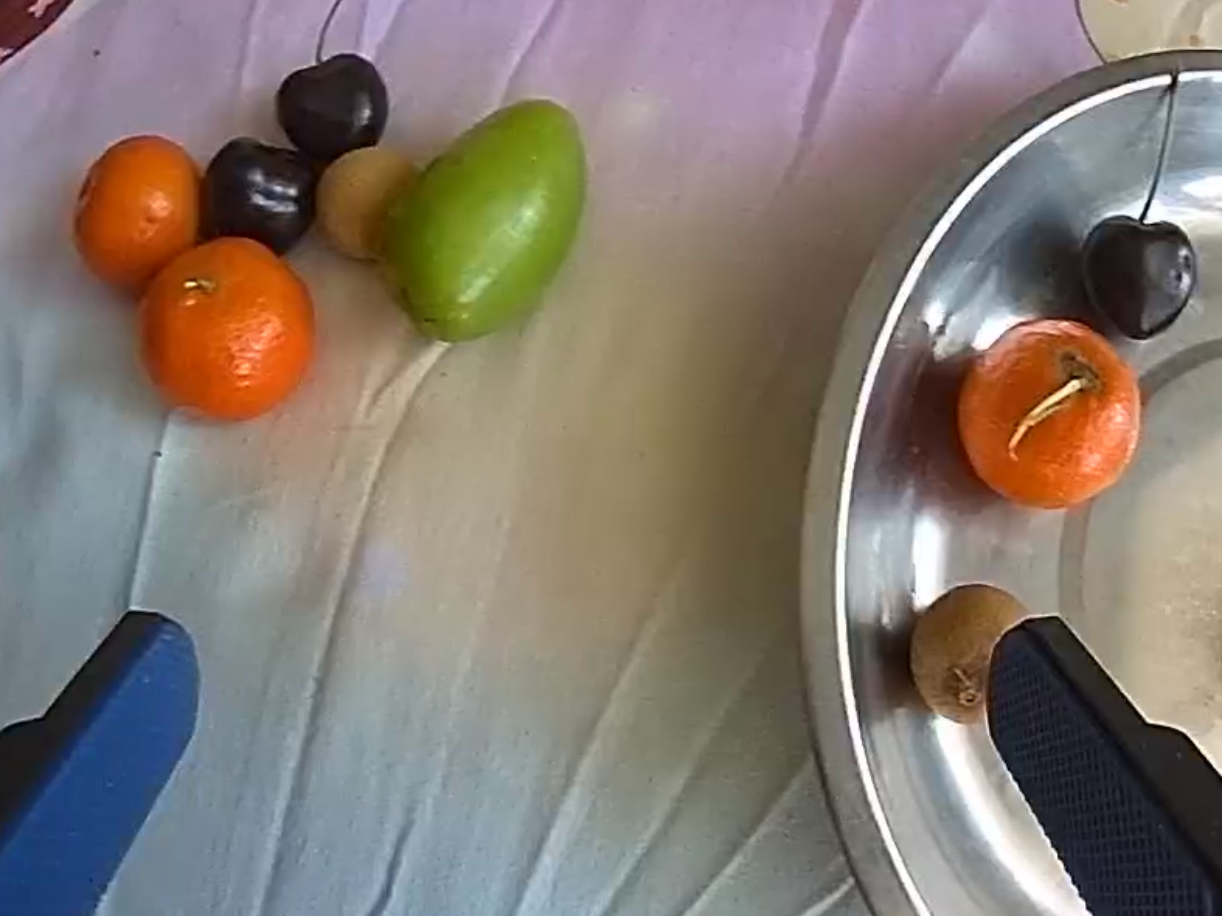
- What distance is the green fruit at column 485, row 222 from the camera at (cm)? Tell me briefly.
- Looks like 19.2 centimeters.
- Is the green fruit at column 485, row 222 more than 2.3 centimeters wide, edge to edge? True or false?
- True
- What's the camera's distance to the small brown fruit at column 958, row 629 (cm)? Tell me briefly.
- About 16.2 centimeters.
- Find the real distance, not the image one, between the small brown fruit at column 958, row 629 and the green fruit at column 485, row 222. Report lengths in cm. Tell me briefly.
- About 12.2 centimeters.
- Measure longest side of the green fruit at column 485, row 222. Report lengths in cm. Tell me briefly.
- 5.0 centimeters end to end.
